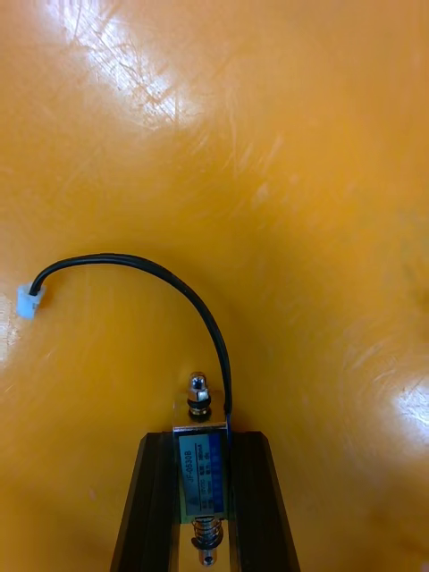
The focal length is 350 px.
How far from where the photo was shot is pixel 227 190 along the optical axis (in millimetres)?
88

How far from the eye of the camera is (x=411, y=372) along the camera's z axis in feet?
0.333

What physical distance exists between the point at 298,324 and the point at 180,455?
0.047 metres

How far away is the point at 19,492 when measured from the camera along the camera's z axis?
4.32 inches

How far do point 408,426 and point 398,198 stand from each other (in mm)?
69

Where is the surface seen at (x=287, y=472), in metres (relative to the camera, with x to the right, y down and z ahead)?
(0.026, 0.061, 0.109)

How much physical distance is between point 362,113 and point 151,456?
100 mm

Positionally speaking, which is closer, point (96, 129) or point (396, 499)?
point (96, 129)

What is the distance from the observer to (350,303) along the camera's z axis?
0.096 meters

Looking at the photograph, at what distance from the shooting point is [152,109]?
0.271 ft

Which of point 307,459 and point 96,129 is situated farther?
point 307,459

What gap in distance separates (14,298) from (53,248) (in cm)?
1.8

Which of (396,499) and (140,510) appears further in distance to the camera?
(396,499)

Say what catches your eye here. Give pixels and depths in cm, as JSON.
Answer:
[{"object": "glossy yellow bin", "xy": [286, 135], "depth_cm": 8.5}]

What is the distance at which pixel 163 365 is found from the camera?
0.327ft

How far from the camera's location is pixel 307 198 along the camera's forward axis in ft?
0.291

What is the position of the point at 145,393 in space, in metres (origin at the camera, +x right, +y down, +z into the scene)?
(-0.018, 0.034, 0.102)

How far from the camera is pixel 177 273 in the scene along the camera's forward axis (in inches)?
3.65
